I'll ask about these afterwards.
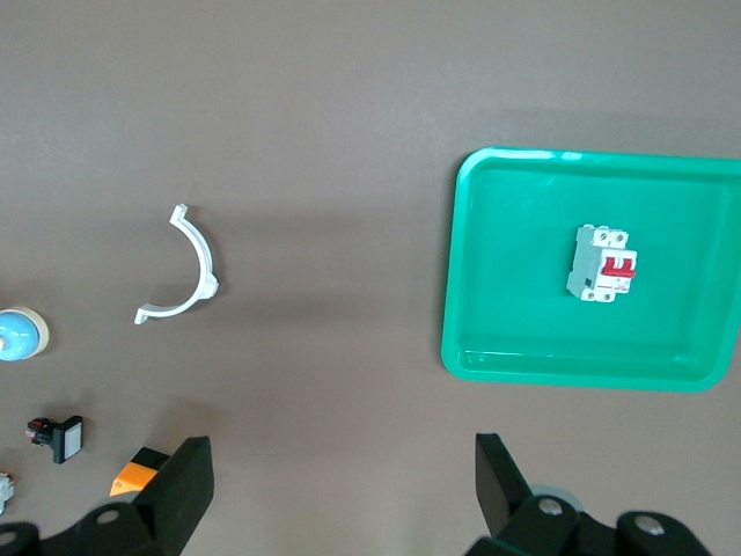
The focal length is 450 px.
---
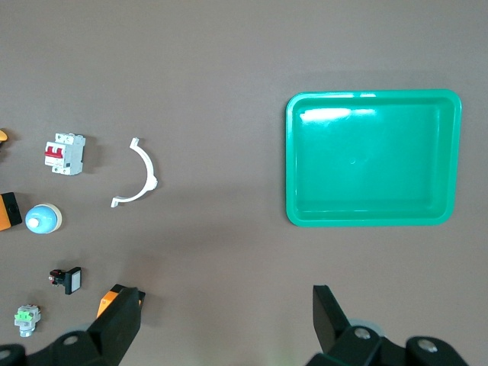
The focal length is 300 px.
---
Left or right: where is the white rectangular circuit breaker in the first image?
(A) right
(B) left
(A)
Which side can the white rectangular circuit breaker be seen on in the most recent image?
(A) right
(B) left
(B)
